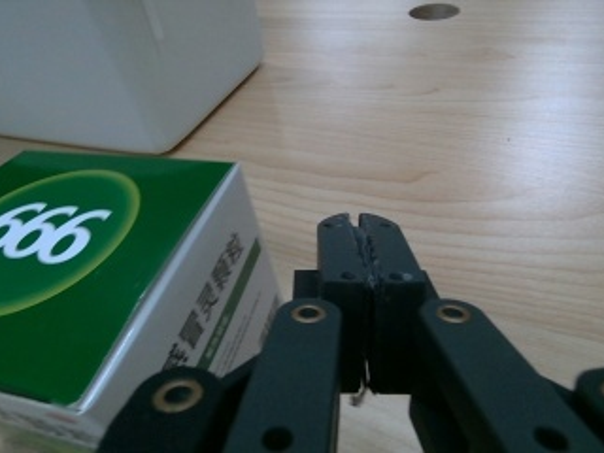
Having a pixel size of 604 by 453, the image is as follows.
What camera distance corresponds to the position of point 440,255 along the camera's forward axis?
0.181m

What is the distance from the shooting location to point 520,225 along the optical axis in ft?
0.610

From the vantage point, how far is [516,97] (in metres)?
0.266

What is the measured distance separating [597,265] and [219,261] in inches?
6.04

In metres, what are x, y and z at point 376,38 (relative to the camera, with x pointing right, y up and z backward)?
(0.068, 0.171, -0.369)

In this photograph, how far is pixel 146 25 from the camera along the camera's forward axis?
0.228 meters

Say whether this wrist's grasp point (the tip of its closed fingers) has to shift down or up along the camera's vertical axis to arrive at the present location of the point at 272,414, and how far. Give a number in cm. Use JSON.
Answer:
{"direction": "down", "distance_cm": 1.7}

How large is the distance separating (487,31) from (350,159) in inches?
8.43

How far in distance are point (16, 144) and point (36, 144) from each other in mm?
19

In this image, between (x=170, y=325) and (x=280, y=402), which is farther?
(x=170, y=325)

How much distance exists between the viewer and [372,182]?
0.224 m

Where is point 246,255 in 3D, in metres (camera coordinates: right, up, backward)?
(-0.018, -0.009, -0.133)

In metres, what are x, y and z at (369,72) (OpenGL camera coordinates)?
(0.053, 0.122, -0.323)

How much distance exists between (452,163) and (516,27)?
0.689ft

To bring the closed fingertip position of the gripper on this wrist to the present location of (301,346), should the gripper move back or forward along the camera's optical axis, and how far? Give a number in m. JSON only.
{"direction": "back", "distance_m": 0.048}

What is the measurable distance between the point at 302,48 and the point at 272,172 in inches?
7.44

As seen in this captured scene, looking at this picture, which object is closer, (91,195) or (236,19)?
(91,195)

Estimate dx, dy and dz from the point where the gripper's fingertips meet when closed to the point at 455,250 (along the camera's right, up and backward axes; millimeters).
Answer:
(55, -4, -70)

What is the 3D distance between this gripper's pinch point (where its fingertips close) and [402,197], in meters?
0.110

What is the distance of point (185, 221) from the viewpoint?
0.107m

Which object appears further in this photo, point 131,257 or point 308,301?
point 131,257

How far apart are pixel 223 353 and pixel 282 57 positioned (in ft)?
1.044

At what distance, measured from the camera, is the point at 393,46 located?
0.352 meters

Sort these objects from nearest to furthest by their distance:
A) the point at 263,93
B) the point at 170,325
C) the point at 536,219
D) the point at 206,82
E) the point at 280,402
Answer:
1. the point at 280,402
2. the point at 170,325
3. the point at 536,219
4. the point at 206,82
5. the point at 263,93

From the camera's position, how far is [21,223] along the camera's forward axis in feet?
0.384

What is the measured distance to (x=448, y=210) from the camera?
200 millimetres

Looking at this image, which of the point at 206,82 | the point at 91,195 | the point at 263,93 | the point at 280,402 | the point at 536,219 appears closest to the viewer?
the point at 280,402
